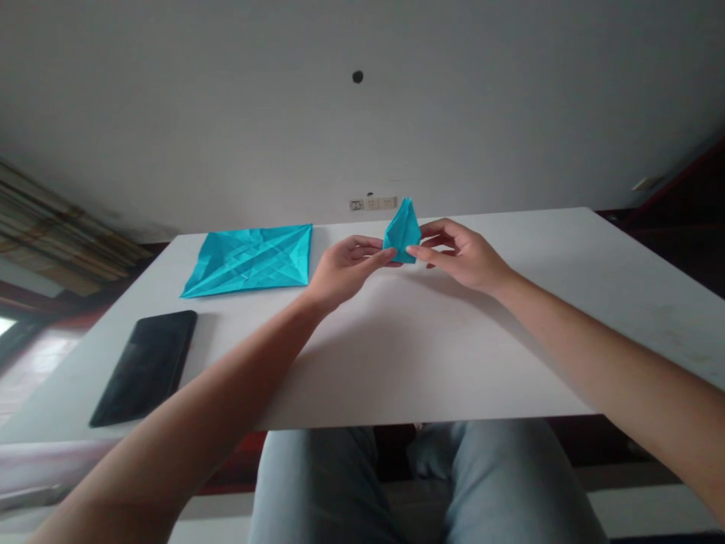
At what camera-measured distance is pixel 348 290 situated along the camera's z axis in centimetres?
27.4

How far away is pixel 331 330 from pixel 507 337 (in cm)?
22.3

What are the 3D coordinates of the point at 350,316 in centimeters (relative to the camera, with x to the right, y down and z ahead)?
(-1.7, 8.1, 32.4)

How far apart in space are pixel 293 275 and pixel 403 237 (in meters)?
0.21

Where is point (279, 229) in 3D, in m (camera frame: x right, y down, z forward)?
(-0.172, -0.116, 0.495)

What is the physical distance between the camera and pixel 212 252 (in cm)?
45.9

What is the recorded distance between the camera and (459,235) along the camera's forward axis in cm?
27.2

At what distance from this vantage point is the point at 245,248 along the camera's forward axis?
1.539 ft

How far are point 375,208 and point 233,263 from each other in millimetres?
991

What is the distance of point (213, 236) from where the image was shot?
482 millimetres

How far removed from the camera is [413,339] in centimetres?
29.4

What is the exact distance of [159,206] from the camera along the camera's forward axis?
131.5 centimetres

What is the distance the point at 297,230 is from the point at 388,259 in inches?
10.58

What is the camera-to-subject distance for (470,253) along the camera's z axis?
26.5 centimetres

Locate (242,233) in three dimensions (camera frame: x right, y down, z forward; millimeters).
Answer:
(-245, -102, 487)

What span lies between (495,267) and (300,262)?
0.30 m

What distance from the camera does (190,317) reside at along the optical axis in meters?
0.35
